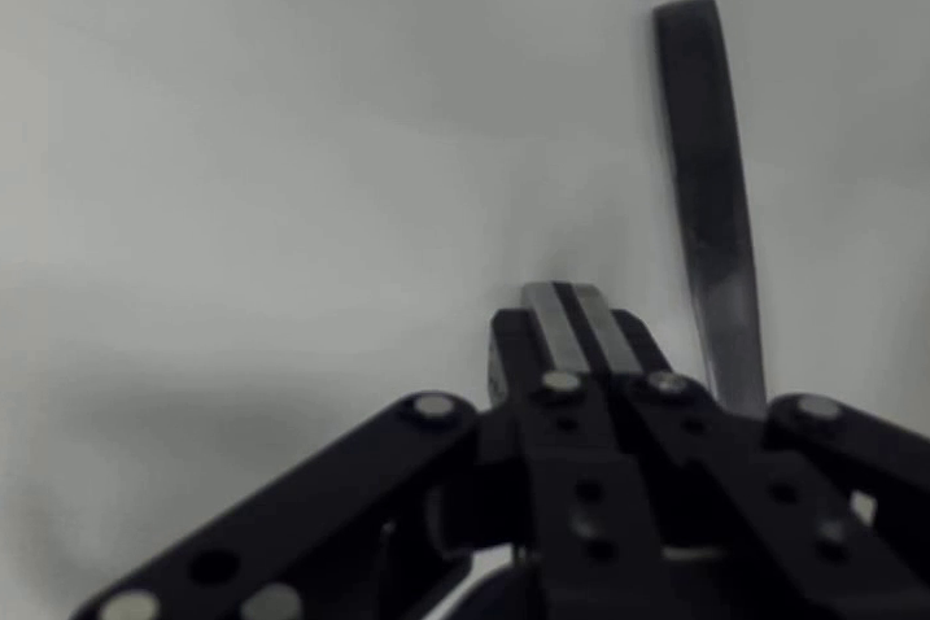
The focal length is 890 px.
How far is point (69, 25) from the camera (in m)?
0.154
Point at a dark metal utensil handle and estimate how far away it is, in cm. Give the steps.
Pixel: (706, 157)
Edge pixels: (677, 214), (747, 203)
Size in pixels = √((747 - 677)² + (214 - 203)²) = 71 px
Real size ≈ 1.2 cm
Distance = focal length × real size / size in pixels = 890 × 1.2 / 71 = 15.0 cm
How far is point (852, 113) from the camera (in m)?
0.148
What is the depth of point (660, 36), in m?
0.145
